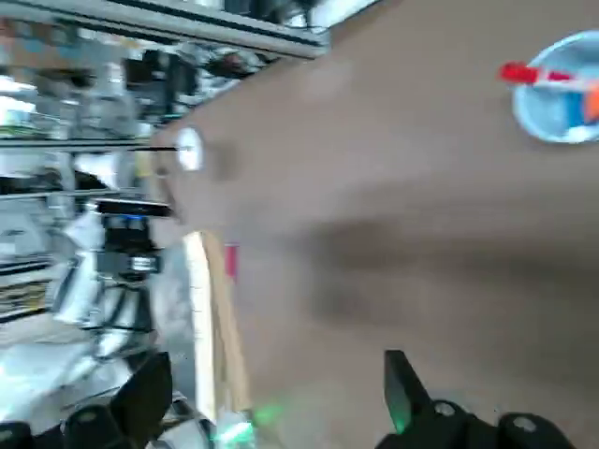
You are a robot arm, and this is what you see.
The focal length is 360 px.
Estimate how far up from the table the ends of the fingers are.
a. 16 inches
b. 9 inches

a

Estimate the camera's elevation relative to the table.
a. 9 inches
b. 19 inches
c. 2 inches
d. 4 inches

b

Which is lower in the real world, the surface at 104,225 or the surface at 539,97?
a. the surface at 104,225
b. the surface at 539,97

b

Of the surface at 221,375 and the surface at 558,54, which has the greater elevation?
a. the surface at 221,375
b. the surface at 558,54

a

